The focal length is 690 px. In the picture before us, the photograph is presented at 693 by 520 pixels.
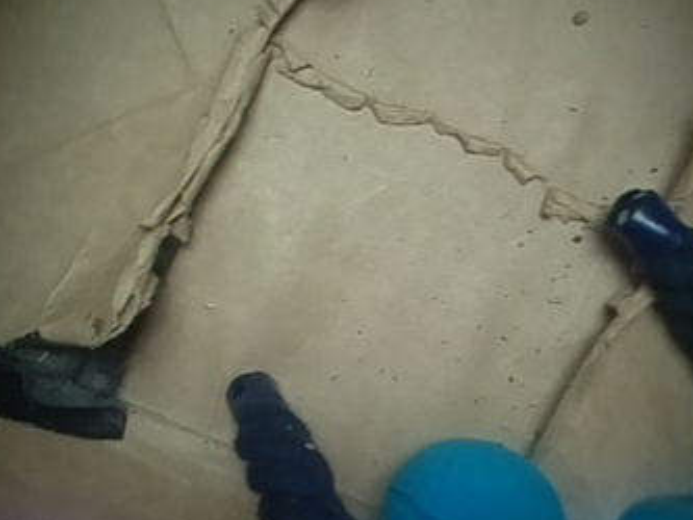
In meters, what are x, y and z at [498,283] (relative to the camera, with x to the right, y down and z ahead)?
(0.038, 0.006, 0.174)

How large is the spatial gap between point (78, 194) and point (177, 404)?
0.056 m

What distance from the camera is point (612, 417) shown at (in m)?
0.168

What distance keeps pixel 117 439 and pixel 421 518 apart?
2.88 inches

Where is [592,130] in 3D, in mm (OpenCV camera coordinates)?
(62, -33, 178)

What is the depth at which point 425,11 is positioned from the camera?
180 mm

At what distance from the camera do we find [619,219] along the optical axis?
0.162 meters

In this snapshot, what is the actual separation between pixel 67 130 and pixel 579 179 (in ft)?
0.417

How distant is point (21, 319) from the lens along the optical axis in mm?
159

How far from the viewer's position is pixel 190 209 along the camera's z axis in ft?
0.549

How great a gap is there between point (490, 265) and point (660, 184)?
47 mm

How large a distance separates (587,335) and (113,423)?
4.66 inches

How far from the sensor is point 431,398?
6.66 inches

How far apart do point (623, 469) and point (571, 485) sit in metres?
0.014

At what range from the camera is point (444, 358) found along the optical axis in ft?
0.561

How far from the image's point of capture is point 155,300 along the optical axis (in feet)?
0.538

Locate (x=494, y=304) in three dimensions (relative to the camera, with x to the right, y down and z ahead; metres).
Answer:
(0.037, 0.011, 0.174)

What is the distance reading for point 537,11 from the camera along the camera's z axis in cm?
18.1
